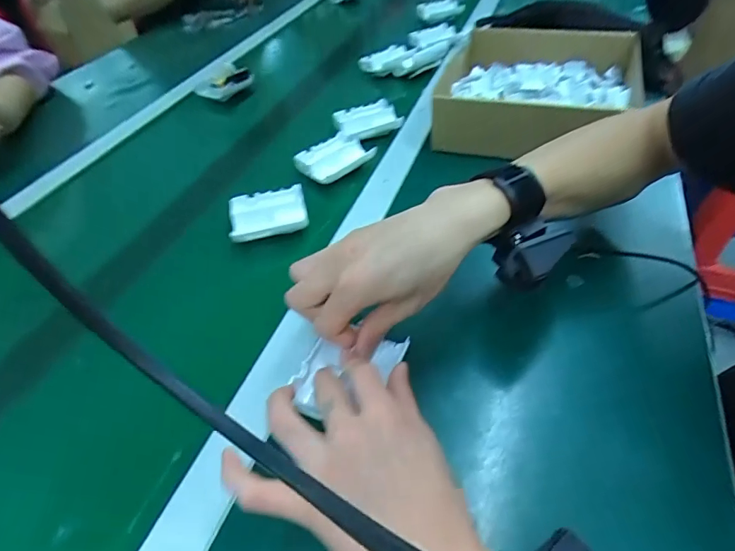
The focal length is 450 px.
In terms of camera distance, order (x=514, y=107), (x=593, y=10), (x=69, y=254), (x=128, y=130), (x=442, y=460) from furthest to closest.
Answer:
(x=69, y=254), (x=128, y=130), (x=593, y=10), (x=514, y=107), (x=442, y=460)

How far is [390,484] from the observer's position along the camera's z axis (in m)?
0.245

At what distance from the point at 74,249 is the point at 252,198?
0.736 metres

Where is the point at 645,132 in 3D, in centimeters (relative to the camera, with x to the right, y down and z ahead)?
(22.6, -11.7, 36.6)

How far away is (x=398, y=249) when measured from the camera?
0.297m

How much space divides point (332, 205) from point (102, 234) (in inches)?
28.92

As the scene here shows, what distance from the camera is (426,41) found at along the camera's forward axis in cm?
75.0

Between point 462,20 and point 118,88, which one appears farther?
point 462,20

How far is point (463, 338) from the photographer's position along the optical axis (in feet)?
1.318

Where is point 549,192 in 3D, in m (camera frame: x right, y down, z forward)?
(0.140, -0.064, 0.345)

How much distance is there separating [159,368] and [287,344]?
0.218 m

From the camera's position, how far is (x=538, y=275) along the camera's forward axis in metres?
0.323

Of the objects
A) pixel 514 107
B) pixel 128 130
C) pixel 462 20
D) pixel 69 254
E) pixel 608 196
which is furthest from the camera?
pixel 69 254

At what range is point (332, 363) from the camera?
0.346 m

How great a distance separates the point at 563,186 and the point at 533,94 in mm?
327

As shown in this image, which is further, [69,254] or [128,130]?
[69,254]

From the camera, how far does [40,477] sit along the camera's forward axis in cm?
34.2

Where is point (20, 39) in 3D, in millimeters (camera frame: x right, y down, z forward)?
(-603, -411, 782)

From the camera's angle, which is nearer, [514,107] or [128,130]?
[514,107]

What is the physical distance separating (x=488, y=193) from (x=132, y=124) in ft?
2.309

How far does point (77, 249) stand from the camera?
101.4 cm

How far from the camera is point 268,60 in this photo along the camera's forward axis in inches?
42.88

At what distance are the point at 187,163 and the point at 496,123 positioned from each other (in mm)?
628
